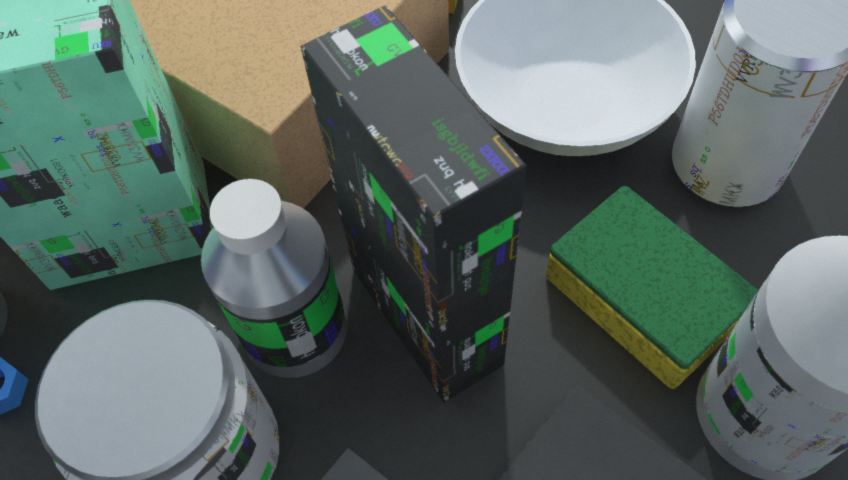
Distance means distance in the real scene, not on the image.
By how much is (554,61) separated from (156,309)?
0.308 metres

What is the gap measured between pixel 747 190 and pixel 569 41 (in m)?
0.154

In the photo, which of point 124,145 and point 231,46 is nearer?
point 124,145

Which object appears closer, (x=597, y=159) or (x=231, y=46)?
(x=231, y=46)

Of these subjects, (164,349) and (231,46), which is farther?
(231,46)

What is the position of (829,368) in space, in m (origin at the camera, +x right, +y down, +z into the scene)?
(0.149, 0.047, 0.306)

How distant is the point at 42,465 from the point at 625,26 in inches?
16.53

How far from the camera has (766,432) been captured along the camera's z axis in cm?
36.2

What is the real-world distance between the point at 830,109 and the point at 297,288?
35.6 cm

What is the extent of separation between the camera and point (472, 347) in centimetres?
39.0

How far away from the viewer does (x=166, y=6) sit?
18.65 inches

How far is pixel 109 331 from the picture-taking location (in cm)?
34.8

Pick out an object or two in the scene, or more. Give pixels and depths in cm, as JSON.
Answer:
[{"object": "bowl", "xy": [575, 70], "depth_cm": 53.5}, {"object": "jar", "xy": [153, 400], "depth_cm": 33.2}]

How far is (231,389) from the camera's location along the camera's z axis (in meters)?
0.341

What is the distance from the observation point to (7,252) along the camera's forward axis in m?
0.486

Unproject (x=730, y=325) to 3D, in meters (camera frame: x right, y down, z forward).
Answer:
(0.151, 0.042, 0.410)

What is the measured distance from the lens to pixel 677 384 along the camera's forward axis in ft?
1.381

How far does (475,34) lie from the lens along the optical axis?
515 millimetres
